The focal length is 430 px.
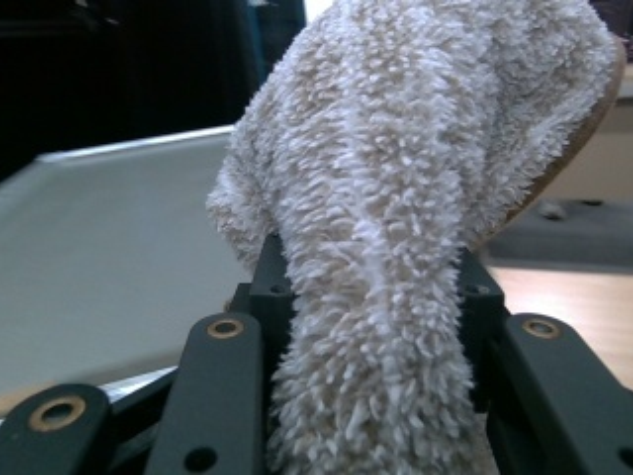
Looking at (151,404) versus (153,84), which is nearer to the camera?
(151,404)

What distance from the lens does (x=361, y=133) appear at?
0.266ft

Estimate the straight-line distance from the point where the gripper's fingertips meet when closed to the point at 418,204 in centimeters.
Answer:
4.1

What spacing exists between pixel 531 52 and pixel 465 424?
0.267ft

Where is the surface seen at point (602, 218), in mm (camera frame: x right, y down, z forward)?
(1420, -93, 2098)

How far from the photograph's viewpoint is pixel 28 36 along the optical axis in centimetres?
118.5

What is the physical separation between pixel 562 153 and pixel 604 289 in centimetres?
45.1

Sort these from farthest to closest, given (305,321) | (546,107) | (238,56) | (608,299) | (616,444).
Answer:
(238,56), (608,299), (546,107), (305,321), (616,444)

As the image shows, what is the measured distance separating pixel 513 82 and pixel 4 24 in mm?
1439

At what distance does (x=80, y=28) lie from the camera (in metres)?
1.325

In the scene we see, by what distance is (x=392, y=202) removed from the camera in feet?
0.243

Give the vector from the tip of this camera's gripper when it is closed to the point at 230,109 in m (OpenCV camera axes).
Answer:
(-0.304, -0.442, 1.359)

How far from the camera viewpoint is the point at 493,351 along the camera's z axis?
73 mm

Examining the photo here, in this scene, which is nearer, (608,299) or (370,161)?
(370,161)

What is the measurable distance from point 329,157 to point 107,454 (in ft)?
0.193

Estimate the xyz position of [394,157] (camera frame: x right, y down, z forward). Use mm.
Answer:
(14, -14, 78)

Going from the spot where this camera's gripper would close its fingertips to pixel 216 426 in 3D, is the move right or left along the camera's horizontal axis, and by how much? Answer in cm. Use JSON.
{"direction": "left", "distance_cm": 2.3}

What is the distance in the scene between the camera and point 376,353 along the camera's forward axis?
67 mm

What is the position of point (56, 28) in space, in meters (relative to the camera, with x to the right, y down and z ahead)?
(-0.760, -0.611, 1.259)

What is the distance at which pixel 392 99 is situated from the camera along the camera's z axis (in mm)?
83

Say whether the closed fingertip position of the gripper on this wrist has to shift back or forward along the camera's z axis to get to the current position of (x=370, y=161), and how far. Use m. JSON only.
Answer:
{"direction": "back", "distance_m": 0.034}

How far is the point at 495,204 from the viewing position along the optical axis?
0.360 ft

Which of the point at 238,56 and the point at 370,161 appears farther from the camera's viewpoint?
the point at 238,56

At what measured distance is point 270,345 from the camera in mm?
77

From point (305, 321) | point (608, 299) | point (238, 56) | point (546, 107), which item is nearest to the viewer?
point (305, 321)

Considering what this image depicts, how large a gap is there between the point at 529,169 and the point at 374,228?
5.8cm

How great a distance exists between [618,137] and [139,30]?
158.8cm
